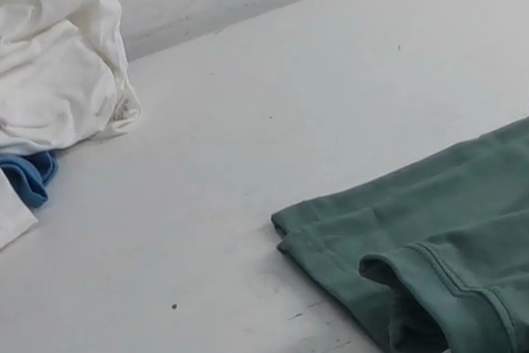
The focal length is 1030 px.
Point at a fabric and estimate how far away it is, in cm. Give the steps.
Position in the image: (31, 85)
Opposite edges: (16, 4), (54, 149)
Size in pixels = sqrt((54 - 16)**2 + (149 - 4)**2) = 150 px
Real size ~ 10.4 cm
Distance from the camera = focal length * real size / size in pixels = 1030 * 10.4 / 150 = 71.4 cm
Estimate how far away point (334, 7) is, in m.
0.82
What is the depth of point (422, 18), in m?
0.78
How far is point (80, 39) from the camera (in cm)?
73.7
